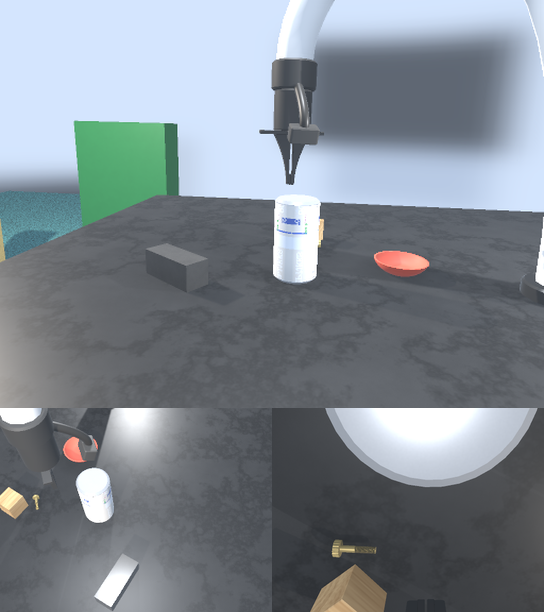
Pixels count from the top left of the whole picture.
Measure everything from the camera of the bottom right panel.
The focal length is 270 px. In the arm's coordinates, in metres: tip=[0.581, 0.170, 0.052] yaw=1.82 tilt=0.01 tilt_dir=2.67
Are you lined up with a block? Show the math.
Block: pixel (349, 602)
Going straight down, the gripper lands at: (424, 478)
Error right in the image ≈ -0.058 m
Error up in the image ≈ -0.086 m
Image right, in the arm's axes = (cos(yaw), sin(yaw)) = (cos(1.82), sin(1.82)) = (-0.247, 0.969)
Image up, in the arm's axes = (-sin(yaw), cos(yaw)) = (-0.969, -0.247)
Move = error right × image right + error up × image up = -0.058 × (-0.247, 0.969) + (-0.086) × (-0.969, -0.247) = (0.098, -0.035) m
Goal = tip + move = (0.581, 0.170) + (0.098, -0.035) = (0.679, 0.135) m
Distance to move = √(0.098² + (-0.035)²) = 0.104 m
Lined up (within 0.02 m)? 0.104 ≥ 0.02, so no
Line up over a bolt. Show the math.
Bolt: pixel (350, 548)
Going straight down, the gripper lands at: (424, 478)
Error right in the image ≈ -0.062 m
Error up in the image ≈ -0.058 m
Image right, in the arm's axes = (cos(yaw), sin(yaw)) = (cos(1.82), sin(1.82)) = (-0.247, 0.969)
Image up, in the arm's axes = (-sin(yaw), cos(yaw)) = (-0.969, -0.247)
Move = error right × image right + error up × image up = -0.062 × (-0.247, 0.969) + (-0.058) × (-0.969, -0.247) = (0.072, -0.046) m
Goal = tip + move = (0.581, 0.170) + (0.072, -0.046) = (0.653, 0.124) m
Distance to move = √(0.072² + (-0.046)²) = 0.085 m
Lined up before moving (within 0.02 m)? 0.085 ≥ 0.02, so no
